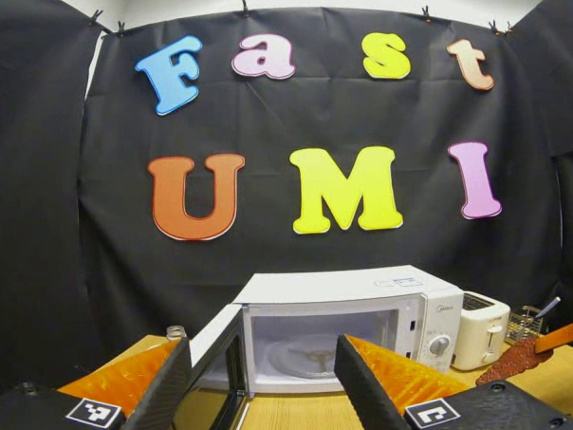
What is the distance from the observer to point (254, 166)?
0.923m

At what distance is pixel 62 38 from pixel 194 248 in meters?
0.976

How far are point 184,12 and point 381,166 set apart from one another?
3.614ft

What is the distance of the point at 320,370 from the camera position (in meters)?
0.523

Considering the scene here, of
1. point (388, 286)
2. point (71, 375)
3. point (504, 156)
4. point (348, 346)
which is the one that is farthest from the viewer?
point (504, 156)

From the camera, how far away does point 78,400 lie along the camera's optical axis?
0.061 m

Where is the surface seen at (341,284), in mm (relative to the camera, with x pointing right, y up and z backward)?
(108, -154, -575)

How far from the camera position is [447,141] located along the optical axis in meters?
0.902

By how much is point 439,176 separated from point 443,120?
22.9 cm

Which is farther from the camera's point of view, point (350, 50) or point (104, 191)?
point (350, 50)

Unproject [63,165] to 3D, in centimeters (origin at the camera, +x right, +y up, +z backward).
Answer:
(-69.4, 17.1, -74.8)

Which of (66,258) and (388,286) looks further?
(66,258)

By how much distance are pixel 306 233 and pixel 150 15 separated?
127.1 centimetres

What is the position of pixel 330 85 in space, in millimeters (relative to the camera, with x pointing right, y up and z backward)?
(156, 499, -947)

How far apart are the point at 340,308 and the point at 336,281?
0.151 m

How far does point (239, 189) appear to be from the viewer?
0.910 metres

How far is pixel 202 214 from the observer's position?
88.9 cm

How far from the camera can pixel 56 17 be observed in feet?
1.967

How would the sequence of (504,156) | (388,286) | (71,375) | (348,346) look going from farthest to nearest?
(504,156) → (71,375) → (388,286) → (348,346)

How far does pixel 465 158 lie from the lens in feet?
2.875

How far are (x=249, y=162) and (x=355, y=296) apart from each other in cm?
60.5

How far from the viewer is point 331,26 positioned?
3.132 feet

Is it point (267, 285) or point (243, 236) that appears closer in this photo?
point (267, 285)
